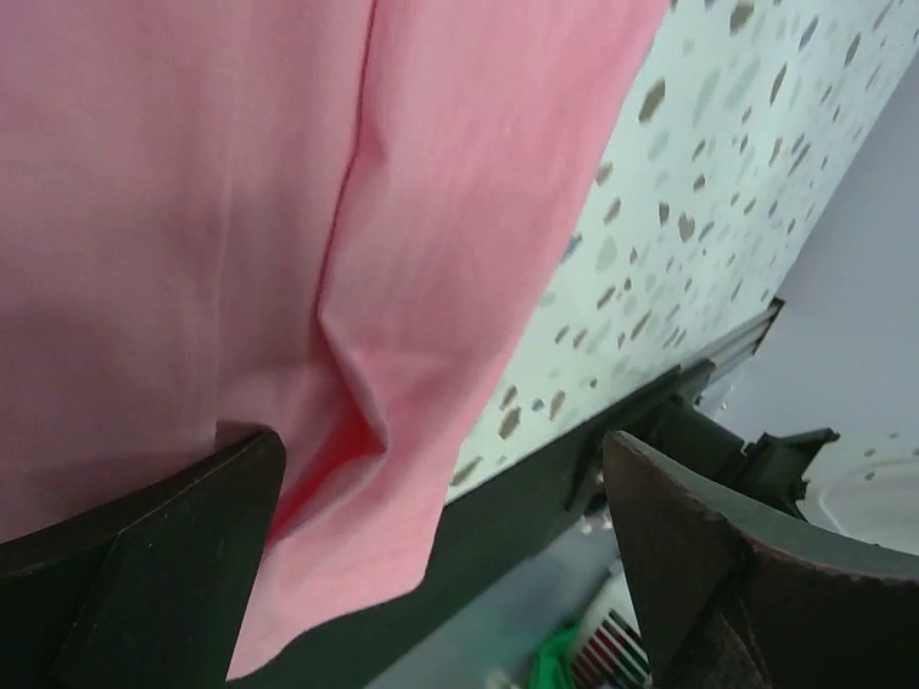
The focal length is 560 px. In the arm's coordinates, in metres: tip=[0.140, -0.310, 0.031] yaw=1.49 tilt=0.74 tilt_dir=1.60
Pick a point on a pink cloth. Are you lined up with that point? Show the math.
Pink cloth: pixel (289, 216)
Going straight down, the gripper lands at: (394, 400)
Offset right in the image ≈ -0.015 m
Offset up in the image ≈ 0.063 m
Image right, in the arm's axes = (cos(yaw), sin(yaw)) = (cos(1.49), sin(1.49)) = (0.081, 0.997)
Image up, in the arm's axes = (-sin(yaw), cos(yaw)) = (-0.997, 0.081)
Move = offset right × image right + offset up × image up = -0.015 × (0.081, 0.997) + 0.063 × (-0.997, 0.081) = (-0.064, -0.010) m
Goal = tip + move = (0.140, -0.310) + (-0.064, -0.010) = (0.076, -0.320) m
Length of the move = √((-0.064)² + (-0.010)²) = 0.065 m
Lined up (within 0.02 m)? 0.065 ≥ 0.02, so no
